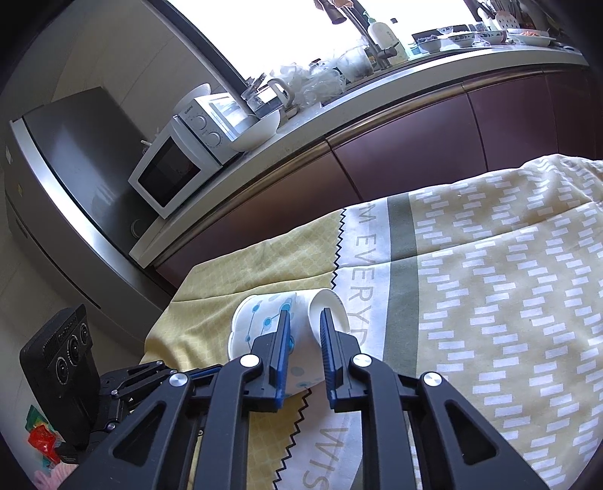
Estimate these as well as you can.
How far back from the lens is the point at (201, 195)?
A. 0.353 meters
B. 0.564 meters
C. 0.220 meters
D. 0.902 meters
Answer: B
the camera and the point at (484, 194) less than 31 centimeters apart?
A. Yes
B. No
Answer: A
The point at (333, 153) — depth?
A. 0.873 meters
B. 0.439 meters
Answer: B
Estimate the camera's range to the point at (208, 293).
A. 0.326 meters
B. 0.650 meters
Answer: A
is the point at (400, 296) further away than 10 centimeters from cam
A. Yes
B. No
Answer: A
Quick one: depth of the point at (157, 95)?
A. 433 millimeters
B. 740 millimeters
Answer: B
